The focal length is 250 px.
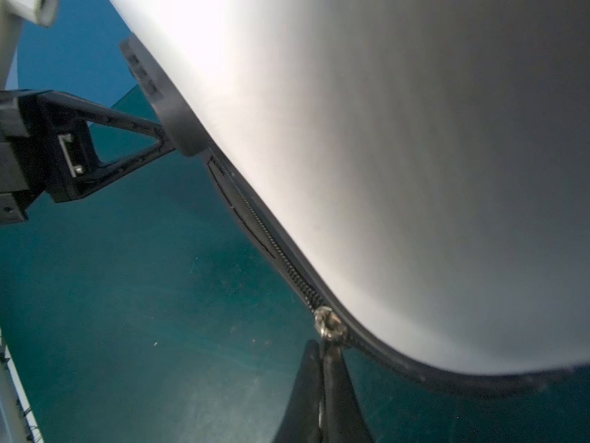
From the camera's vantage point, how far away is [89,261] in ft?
1.04

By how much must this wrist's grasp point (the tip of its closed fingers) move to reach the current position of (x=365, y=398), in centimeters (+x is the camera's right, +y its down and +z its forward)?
(4.1, 6.4, 7.1)

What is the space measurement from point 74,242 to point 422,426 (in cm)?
41.9

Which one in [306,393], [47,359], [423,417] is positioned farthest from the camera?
[47,359]

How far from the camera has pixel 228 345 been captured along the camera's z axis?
215mm

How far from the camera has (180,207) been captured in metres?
0.31

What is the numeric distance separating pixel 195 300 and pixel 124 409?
0.299 ft

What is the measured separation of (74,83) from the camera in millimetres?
489

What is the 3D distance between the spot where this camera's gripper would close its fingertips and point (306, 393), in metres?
0.03

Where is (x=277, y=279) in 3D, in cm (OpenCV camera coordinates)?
(-1.5, 4.8, 22.7)

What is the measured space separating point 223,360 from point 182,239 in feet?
0.44

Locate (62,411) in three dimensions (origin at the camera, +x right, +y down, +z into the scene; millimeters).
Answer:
(-201, 154, 240)

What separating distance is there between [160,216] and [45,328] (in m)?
0.15

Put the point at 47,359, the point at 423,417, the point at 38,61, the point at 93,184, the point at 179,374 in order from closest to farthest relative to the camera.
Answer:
the point at 423,417 → the point at 93,184 → the point at 179,374 → the point at 47,359 → the point at 38,61

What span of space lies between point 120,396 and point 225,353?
0.321 feet

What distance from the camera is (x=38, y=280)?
332mm

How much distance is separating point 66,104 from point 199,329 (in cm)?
18.2

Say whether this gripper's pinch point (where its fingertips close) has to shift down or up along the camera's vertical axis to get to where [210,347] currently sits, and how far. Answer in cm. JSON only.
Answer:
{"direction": "down", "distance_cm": 5.2}

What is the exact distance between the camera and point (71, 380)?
9.88 inches

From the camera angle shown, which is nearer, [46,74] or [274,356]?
[274,356]

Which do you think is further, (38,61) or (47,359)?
(38,61)

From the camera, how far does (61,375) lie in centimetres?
25.7

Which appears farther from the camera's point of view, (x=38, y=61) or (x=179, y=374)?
(x=38, y=61)

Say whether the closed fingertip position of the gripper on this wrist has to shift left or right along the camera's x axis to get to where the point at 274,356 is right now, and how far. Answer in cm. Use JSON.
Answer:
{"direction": "left", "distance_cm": 2.1}

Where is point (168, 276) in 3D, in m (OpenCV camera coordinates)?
(-0.129, 0.052, 0.269)

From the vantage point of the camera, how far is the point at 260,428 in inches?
7.12

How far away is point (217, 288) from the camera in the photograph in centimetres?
24.3
